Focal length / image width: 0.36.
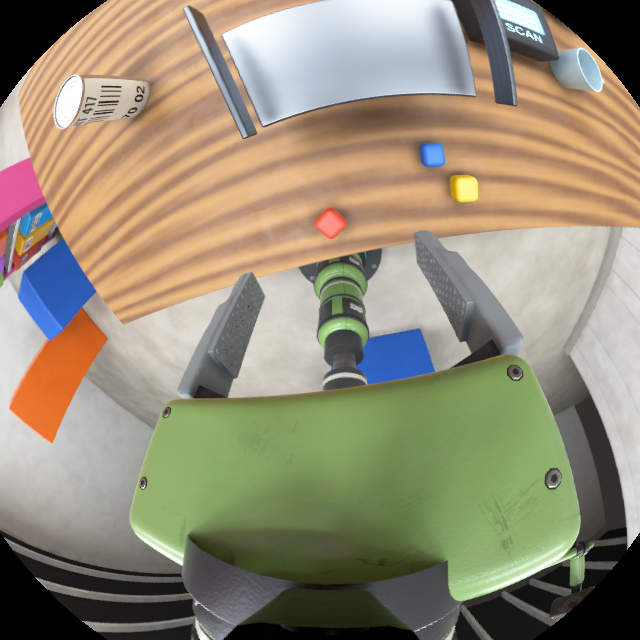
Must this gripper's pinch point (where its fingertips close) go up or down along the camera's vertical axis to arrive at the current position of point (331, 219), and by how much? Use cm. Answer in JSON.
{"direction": "up", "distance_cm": 9.3}

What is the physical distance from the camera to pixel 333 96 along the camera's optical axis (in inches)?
5.39

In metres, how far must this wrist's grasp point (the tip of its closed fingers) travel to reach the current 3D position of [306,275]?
1.045

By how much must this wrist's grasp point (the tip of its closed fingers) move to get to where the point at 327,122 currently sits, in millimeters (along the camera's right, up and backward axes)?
(1, 205, -67)

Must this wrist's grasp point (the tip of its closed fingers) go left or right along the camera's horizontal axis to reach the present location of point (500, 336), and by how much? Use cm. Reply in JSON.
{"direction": "right", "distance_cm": 4.7}

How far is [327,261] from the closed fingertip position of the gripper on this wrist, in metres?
0.743

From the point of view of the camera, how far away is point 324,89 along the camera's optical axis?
131 mm

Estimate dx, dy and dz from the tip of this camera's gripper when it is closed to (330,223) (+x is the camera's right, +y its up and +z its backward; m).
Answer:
(0.005, 0.089, -0.136)

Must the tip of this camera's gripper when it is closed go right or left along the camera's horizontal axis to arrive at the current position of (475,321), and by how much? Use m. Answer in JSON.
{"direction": "right", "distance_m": 0.049}

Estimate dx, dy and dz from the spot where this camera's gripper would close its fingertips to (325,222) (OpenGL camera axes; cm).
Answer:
(-0.2, 9.0, -13.5)

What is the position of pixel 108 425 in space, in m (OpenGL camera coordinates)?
(-4.119, -2.055, -2.821)

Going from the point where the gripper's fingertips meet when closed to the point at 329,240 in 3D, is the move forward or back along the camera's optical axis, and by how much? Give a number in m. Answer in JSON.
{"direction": "forward", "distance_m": 0.181}

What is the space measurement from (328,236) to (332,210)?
3.5 cm

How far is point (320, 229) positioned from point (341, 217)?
0.104 feet

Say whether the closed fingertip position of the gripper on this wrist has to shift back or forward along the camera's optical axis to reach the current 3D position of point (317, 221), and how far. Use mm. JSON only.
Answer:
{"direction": "forward", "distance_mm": 139}

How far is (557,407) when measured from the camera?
9.673ft

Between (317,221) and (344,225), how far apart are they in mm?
35

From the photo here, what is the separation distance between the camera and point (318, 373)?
182.6 cm

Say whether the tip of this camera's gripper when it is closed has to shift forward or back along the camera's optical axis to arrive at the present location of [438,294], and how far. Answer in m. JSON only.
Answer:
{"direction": "back", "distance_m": 0.037}

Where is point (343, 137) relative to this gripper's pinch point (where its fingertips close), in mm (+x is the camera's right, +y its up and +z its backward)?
(20, 190, -80)
